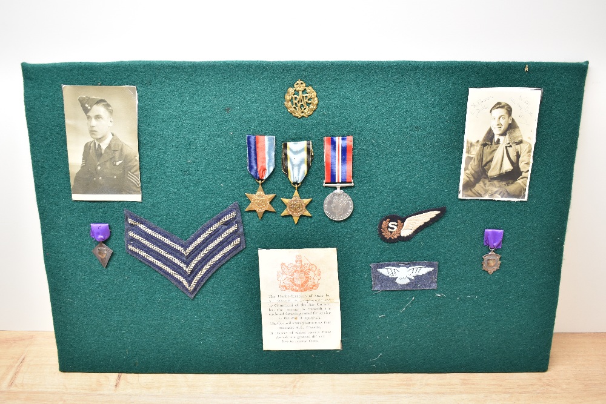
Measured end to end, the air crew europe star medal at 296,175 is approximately 9.6 centimeters.
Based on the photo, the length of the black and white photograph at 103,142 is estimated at 13.5 centimeters.
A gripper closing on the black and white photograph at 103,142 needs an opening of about 8.2 centimeters.
